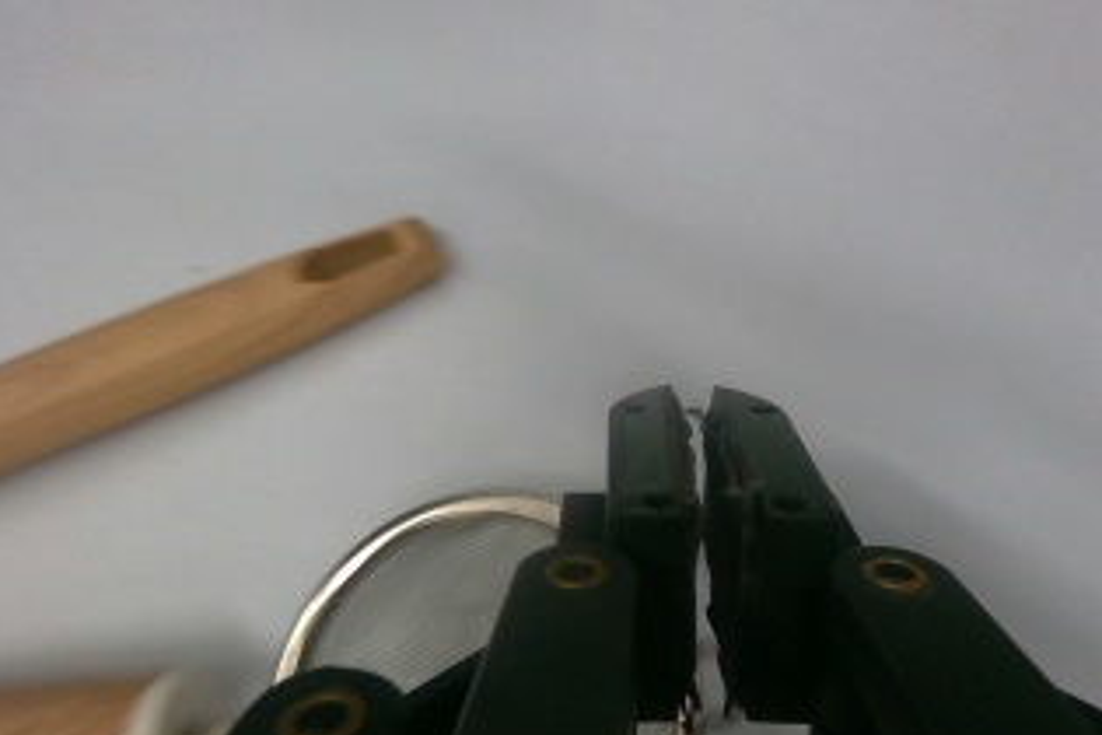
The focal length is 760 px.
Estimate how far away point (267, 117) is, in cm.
20.1
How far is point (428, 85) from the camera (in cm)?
20.3
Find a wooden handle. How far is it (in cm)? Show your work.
Pixel: (89, 383)
Opposite edges: (132, 315), (167, 403)
Apparent size = sqrt((167 - 132)**2 + (403 - 315)**2) = 95 px
True size ~ 2.0 cm
Depth = focal length * true size / apparent size = 760 * 2.0 / 95 = 16.0 cm
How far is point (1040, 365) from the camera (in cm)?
17.0
